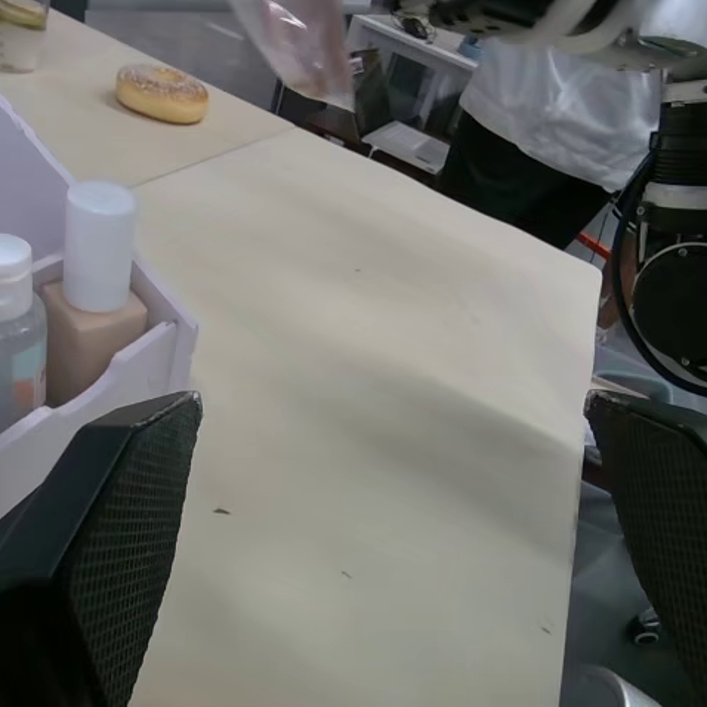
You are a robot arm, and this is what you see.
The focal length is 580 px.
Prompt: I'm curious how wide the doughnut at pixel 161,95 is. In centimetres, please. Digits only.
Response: 8.9

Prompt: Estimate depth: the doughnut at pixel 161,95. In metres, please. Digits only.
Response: 0.564

